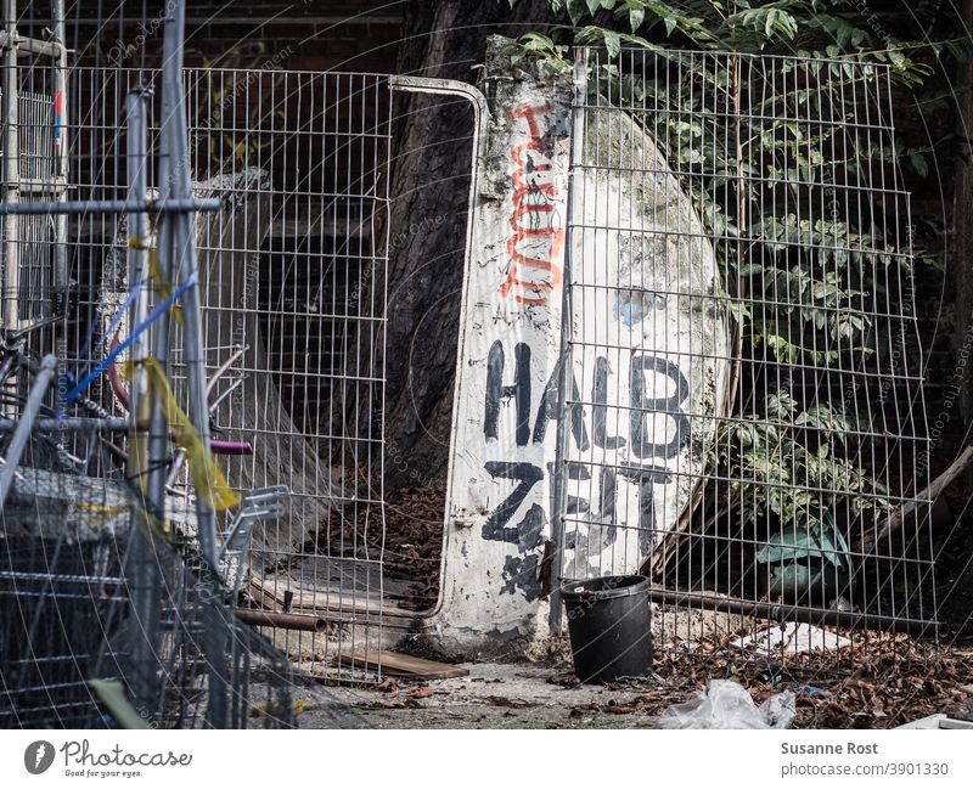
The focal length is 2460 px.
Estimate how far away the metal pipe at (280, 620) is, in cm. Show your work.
Opposite edges: (235, 615), (327, 625)
Real size ≈ 36.9 cm
Size in the image = √((327 - 235)² + (625 - 615)²) = 93 px
Depth = focal length · real size / size in the image = 2460 · 36.9 / 93 = 976.1 cm
